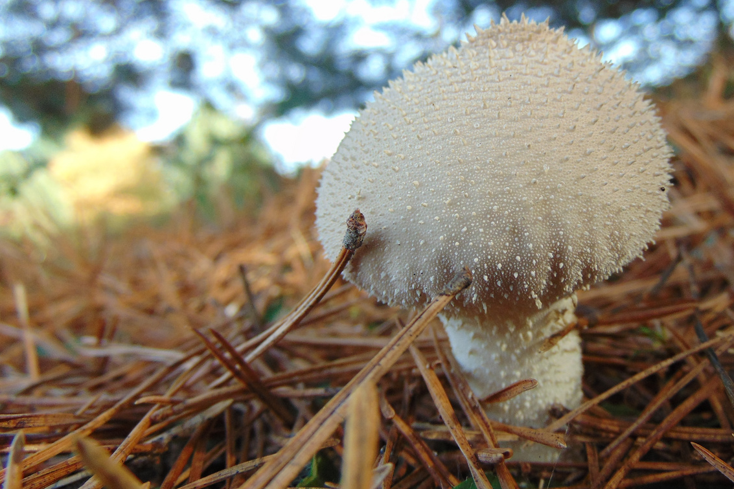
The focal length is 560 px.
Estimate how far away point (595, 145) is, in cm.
7.6
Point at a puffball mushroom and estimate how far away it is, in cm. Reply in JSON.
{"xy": [502, 199], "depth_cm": 7.1}
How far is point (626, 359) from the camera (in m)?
0.103
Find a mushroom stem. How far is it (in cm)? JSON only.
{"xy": [519, 358], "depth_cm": 9.0}
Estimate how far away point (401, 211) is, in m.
0.073
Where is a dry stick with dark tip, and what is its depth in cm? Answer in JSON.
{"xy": [309, 300], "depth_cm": 8.4}
